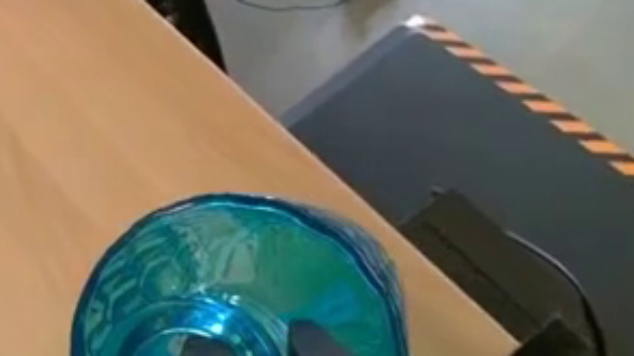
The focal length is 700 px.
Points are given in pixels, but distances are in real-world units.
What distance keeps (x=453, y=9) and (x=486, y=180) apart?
432mm

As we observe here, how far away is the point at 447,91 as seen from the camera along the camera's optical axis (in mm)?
1449

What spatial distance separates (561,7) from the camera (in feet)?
5.090

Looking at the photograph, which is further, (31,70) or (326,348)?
(31,70)

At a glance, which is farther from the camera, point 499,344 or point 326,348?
point 499,344

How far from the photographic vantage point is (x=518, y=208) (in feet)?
4.263

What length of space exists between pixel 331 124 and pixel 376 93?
0.363ft

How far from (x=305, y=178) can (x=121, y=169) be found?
0.224 feet

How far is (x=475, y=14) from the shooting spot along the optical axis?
61.70 inches

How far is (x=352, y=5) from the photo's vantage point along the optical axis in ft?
5.298

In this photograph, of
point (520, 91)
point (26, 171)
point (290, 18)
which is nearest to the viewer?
point (26, 171)

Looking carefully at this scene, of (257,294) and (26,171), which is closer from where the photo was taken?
(257,294)

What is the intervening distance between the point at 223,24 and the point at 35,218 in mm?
1425

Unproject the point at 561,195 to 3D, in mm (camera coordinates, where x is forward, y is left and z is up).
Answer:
(1310, -413, -34)

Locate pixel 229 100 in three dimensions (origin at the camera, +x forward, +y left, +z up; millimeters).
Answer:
(267, 34, 29)

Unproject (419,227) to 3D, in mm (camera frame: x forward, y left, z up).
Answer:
(783, -105, -54)

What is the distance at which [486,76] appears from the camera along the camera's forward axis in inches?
57.67

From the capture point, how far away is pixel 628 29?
1.507 m

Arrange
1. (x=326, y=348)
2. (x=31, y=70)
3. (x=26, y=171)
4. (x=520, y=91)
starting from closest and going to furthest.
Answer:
1. (x=326, y=348)
2. (x=26, y=171)
3. (x=31, y=70)
4. (x=520, y=91)

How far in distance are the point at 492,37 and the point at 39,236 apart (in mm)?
1397

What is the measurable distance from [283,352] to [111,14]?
0.764ft

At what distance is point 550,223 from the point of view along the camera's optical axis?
50.39 inches

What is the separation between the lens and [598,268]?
1.232m
